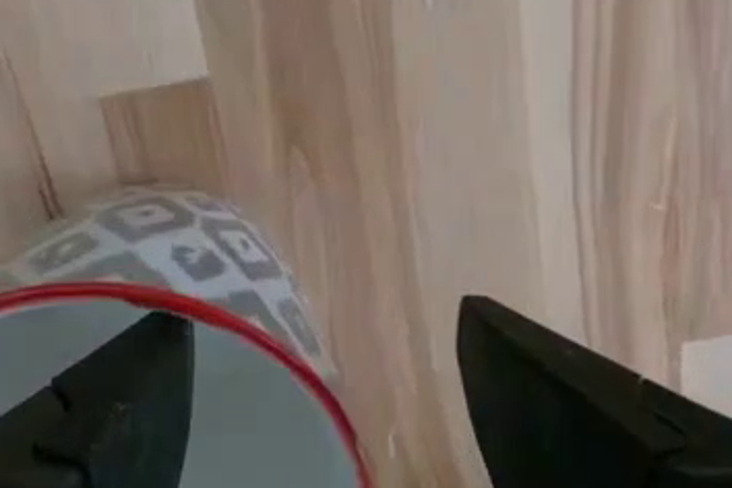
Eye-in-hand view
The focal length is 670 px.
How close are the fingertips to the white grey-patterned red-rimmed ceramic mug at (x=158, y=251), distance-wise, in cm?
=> 3.4
